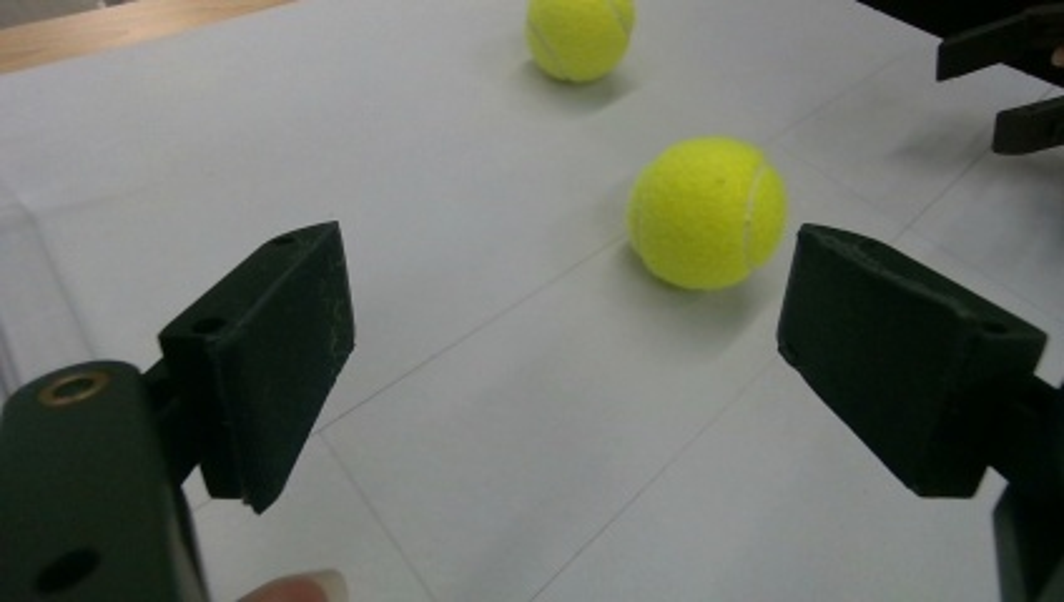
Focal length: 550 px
width across the tennis ball at pixel (706, 206) (centimetres): 6
